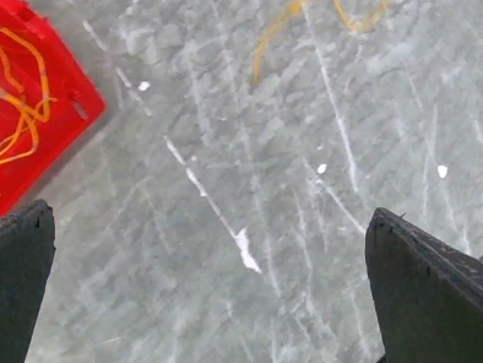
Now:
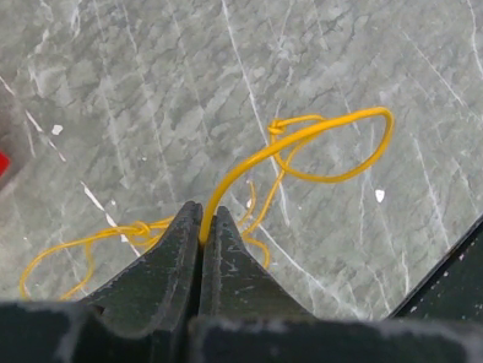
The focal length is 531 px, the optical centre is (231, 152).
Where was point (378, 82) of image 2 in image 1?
[440, 64]
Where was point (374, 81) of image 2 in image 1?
[437, 63]
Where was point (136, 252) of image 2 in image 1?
[215, 207]
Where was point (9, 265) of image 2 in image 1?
[95, 210]
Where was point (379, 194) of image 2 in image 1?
[442, 170]
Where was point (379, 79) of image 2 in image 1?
[441, 61]
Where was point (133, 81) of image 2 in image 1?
[214, 46]
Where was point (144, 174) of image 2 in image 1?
[222, 134]
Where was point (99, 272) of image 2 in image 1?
[180, 224]
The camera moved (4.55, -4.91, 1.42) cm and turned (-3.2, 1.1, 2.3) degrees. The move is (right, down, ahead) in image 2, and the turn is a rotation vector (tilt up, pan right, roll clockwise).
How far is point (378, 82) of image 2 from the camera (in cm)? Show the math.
In image 1: (440, 64)
Lens distortion: small
Without the rotation = (440, 64) rotated by (3.2, -1.1, -2.3) degrees = (426, 26)
Parallax in y = 26 - 82 = -56 px
Pixels from centre = 26 - 152 = -126 px
Depth = (focal length * move down - pixels from centre * move ahead) / parallax = (531 * (-4.91) - (-126) * 1.42) / (-56) = (-2607.21 - (-178.92)) / (-56) = -2428.29 / (-56) = 43.4 cm
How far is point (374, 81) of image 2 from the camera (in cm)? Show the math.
In image 1: (437, 63)
Lens distortion: small
Without the rotation = (437, 63) rotated by (3.2, -1.1, -2.3) degrees = (423, 25)
Parallax in y = 25 - 81 = -56 px
Pixels from centre = 25 - 152 = -127 px
Depth = (focal length * move down - pixels from centre * move ahead) / parallax = (531 * (-4.91) - (-127) * 1.42) / (-56) = (-2607.21 - (-180.34)) / (-56) = -2426.87 / (-56) = 43.3 cm
